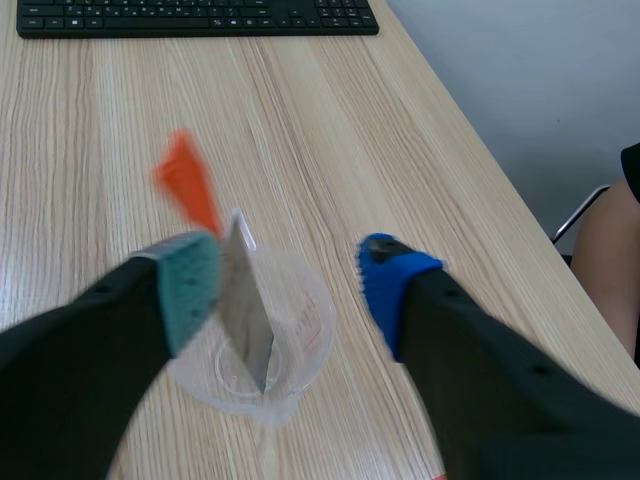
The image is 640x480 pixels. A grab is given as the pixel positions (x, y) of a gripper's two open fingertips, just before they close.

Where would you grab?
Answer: [[154, 214], [224, 196]]

